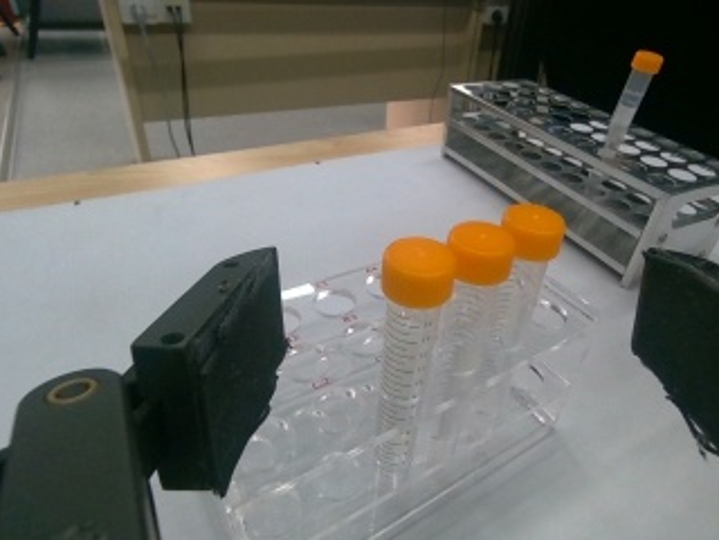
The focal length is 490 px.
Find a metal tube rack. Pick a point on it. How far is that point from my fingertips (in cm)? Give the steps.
Where the fingertips would meet: pixel (452, 278), depth ≈ 11.2 cm
Metal tube rack: pixel (594, 187), depth ≈ 35.7 cm
Forward = object depth - fingertip depth = 35.7 - 11.2 = 24.5 cm
Right of the fingertips ≈ 12.6 cm
Down from the fingertips ≈ -6.2 cm
Distance = √(forward² + right² + down²) = √(24.5² + 12.6² + (-6.2)²) = 28.2 cm
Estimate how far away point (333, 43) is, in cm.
156.4
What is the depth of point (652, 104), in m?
1.21
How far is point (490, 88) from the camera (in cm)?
46.9
